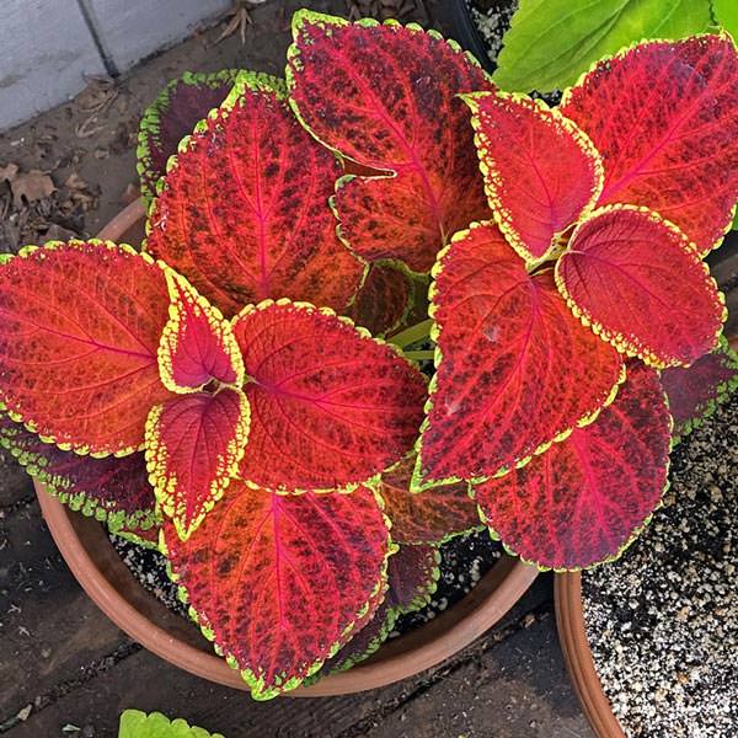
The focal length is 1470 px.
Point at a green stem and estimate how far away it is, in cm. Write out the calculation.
Pixel: (412, 333)
Edge pixels: (390, 342), (432, 324)
Size in pixels = sqrt((432 - 390)**2 + (342 - 324)**2) = 46 px
True size ~ 2.4 cm
Depth = focal length * true size / size in pixels = 1470 * 2.4 / 46 = 76.7 cm
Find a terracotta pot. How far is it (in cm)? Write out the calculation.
Pixel: (198, 651)
Edge pixels: (43, 514), (449, 654)
Size in pixels = sqrt((449 - 43)**2 + (654 - 514)**2) = 429 px
True size ~ 27.3 cm
Depth = focal length * true size / size in pixels = 1470 * 27.3 / 429 = 93.5 cm
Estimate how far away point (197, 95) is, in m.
0.77
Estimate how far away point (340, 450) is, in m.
0.69
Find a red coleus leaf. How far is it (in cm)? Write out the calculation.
Pixel: (504, 363)
Edge pixels: (497, 228), (497, 471)
Size in pixels = 471 - 228 = 243 px
True size ~ 10.9 cm
Depth = focal length * true size / size in pixels = 1470 * 10.9 / 243 = 65.9 cm
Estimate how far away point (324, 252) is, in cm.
70.6
